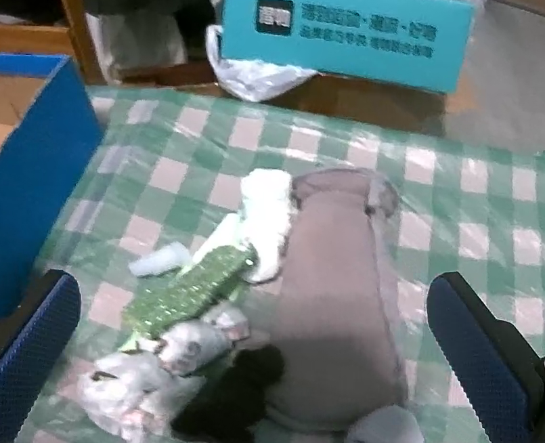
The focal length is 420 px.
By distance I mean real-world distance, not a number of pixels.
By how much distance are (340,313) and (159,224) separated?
0.175 meters

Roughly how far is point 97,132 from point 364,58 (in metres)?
0.359

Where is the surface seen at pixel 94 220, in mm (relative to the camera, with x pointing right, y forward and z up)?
(-159, 351, -2)

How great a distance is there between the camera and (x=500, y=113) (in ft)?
3.180

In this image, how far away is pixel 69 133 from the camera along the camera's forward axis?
352 mm

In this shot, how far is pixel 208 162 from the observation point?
0.402 meters

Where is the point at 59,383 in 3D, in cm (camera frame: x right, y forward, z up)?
(-16.1, 27.8, -13.2)

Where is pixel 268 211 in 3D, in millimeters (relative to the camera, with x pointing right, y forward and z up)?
(-3, 334, 8)

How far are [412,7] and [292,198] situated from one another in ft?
1.085

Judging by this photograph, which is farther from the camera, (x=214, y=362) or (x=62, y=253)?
(x=62, y=253)

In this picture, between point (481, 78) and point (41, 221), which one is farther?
point (481, 78)

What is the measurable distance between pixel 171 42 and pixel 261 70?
42.0 centimetres

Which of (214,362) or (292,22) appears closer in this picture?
(214,362)

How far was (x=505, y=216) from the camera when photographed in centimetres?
37.0

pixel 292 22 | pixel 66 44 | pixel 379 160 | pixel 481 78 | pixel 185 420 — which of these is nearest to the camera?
pixel 185 420

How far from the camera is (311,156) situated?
40.6 centimetres

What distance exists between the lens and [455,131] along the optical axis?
93.0 cm

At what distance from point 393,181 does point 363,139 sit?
52 mm

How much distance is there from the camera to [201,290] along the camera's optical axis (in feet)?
0.928

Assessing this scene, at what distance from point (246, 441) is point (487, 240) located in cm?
27.5

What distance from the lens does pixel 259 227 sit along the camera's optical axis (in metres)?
0.332

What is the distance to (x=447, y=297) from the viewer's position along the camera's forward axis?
0.099 metres

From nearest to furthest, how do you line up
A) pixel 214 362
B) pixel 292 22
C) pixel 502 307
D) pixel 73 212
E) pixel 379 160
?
pixel 214 362 → pixel 502 307 → pixel 73 212 → pixel 379 160 → pixel 292 22
